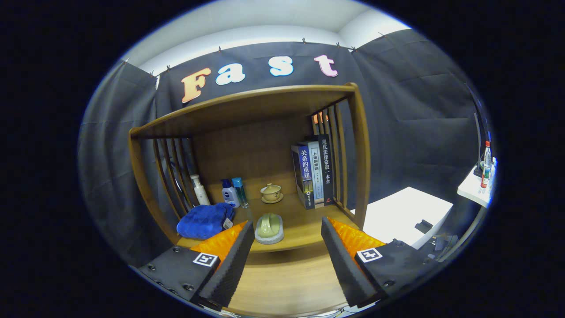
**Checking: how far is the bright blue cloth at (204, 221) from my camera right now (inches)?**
around 14.4 in

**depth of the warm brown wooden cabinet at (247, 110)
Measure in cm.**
around 36.1 cm

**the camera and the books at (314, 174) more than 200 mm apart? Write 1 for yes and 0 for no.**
1

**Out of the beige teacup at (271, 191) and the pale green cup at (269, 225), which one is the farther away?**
the beige teacup

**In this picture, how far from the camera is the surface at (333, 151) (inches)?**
around 17.8 in

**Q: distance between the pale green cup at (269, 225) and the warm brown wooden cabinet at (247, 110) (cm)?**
around 36.3 cm

